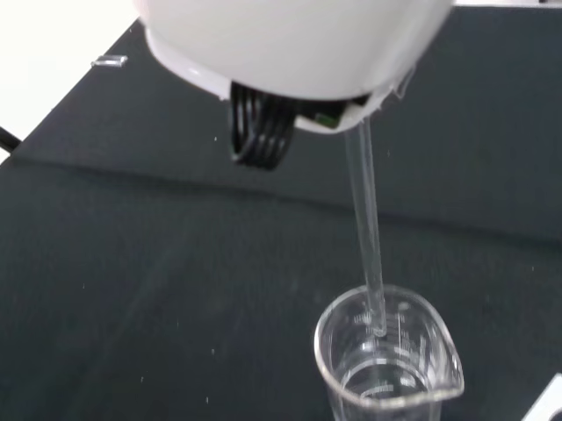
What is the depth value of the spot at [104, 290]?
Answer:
44.8 cm
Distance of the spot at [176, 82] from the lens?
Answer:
63.5 cm
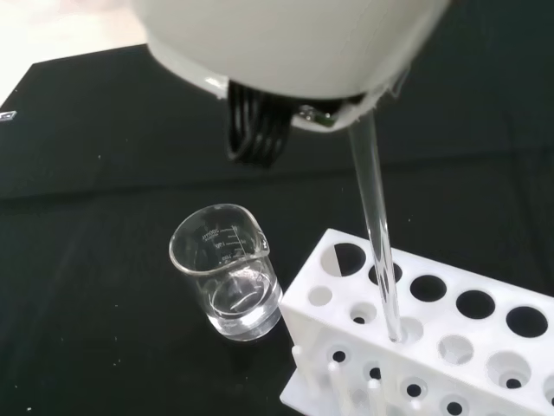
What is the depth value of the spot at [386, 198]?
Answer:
50.9 cm
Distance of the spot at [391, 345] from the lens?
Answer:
31.0 cm
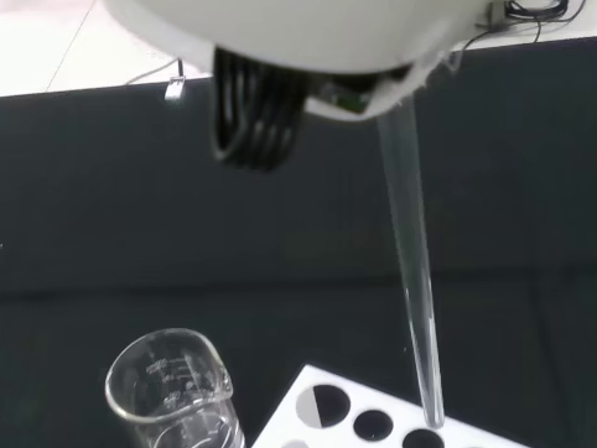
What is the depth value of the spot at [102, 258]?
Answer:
67.6 cm
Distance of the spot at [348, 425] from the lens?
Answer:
41.1 cm
